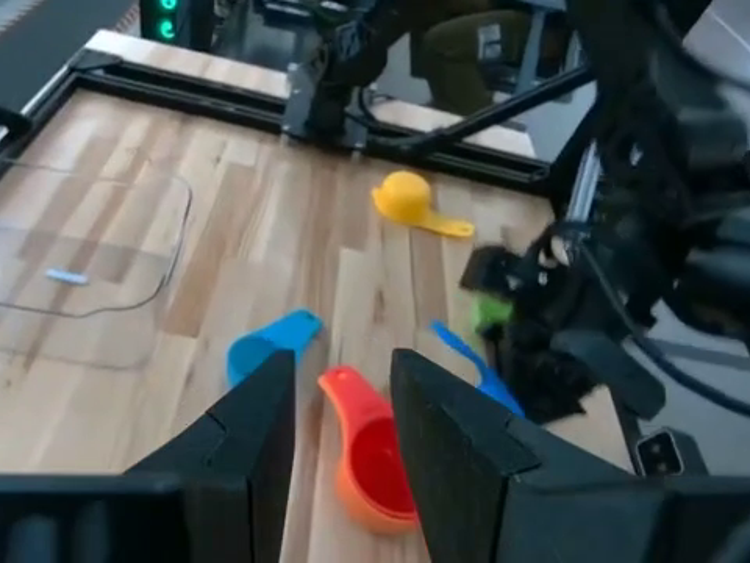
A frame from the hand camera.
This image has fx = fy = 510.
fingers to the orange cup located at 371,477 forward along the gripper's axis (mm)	237
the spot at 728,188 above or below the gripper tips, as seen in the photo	above
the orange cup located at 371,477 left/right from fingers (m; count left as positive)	-0.04
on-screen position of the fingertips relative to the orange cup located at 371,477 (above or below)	above
